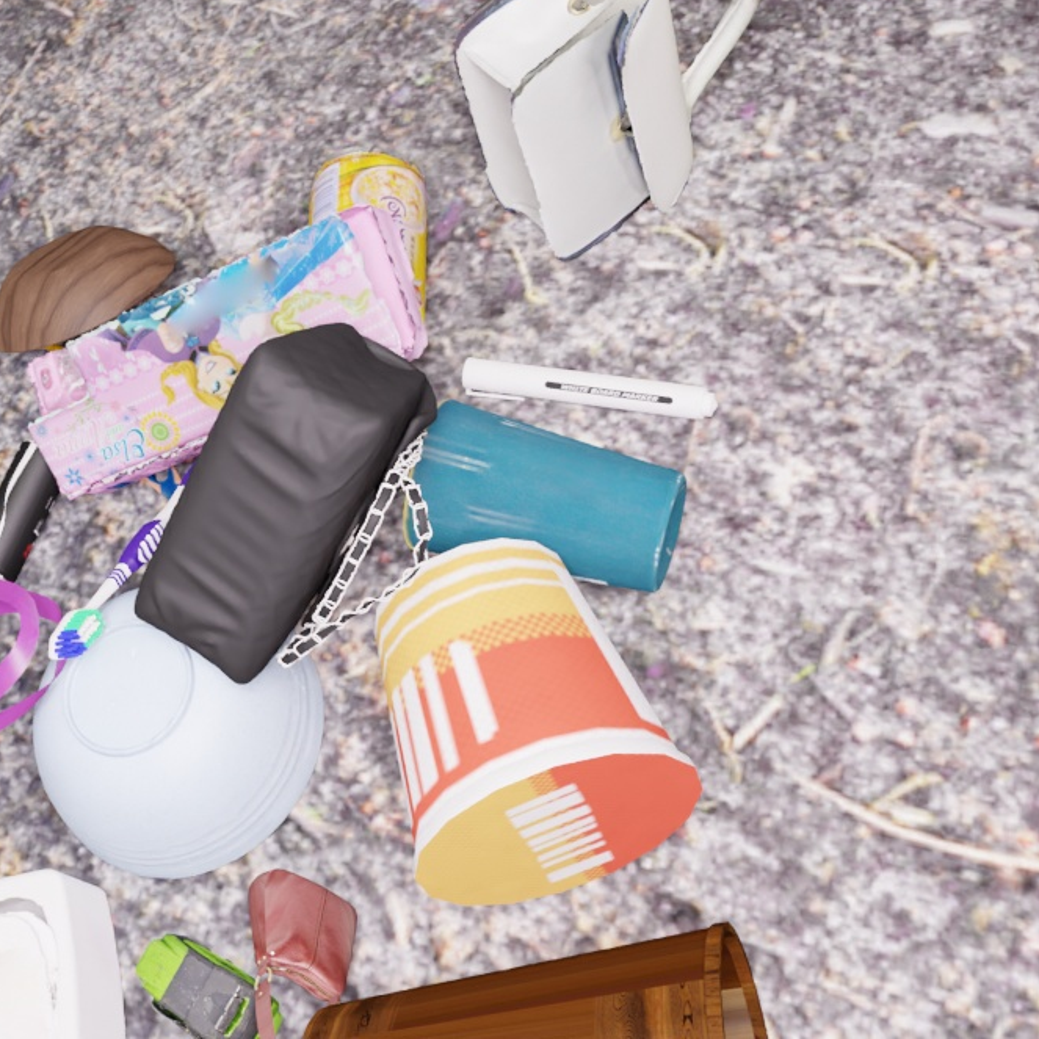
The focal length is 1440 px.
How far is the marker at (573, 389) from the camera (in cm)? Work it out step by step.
Edges: (460, 375), (717, 403)
True span across the view ≈ 13.4 cm
Apparent span = √((717 - 460)² + (403 - 375)²) = 259 px
Depth = focal length · true span / apparent span = 1440 · 13.4 / 259 = 74.5 cm
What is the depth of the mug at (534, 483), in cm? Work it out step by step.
Edges: (416, 467), (675, 547)
True span across the view ≈ 13.1 cm
Apparent span = √((675 - 416)² + (547 - 467)²) = 271 px
Depth = focal length · true span / apparent span = 1440 · 13.1 / 271 = 69.6 cm
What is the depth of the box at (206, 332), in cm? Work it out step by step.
Edges: (32, 440), (410, 271)
True span across the view ≈ 21.5 cm
Apparent span = √((410 - 32)² + (440 - 271)²) = 414 px
Depth = focal length · true span / apparent span = 1440 · 21.5 / 414 = 74.8 cm
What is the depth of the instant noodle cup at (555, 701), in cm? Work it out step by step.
Edges: (495, 539), (558, 893)
True span across the view ≈ 15.9 cm
Apparent span = √((558 - 495)² + (893 - 539)²) = 360 px
Depth = focal length · true span / apparent span = 1440 · 15.9 / 360 = 63.6 cm
